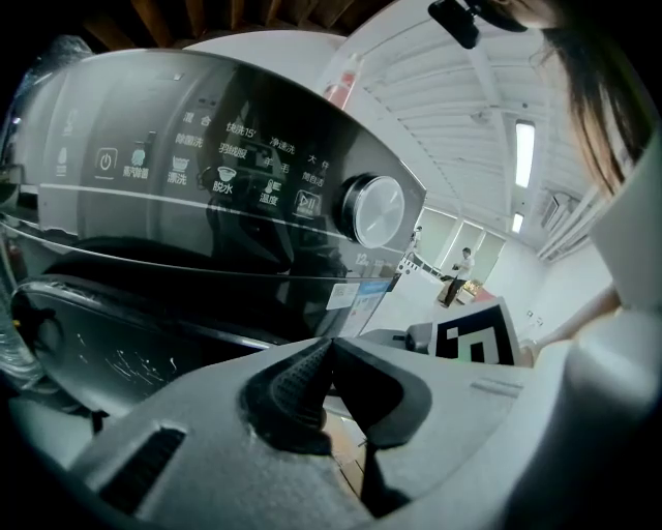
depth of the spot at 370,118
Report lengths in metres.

2.233m

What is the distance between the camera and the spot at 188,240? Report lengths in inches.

3.0in

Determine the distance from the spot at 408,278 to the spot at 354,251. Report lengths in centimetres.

331.6cm

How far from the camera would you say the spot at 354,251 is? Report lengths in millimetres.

149mm

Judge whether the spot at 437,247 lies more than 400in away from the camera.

No

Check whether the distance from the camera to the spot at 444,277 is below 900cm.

Yes

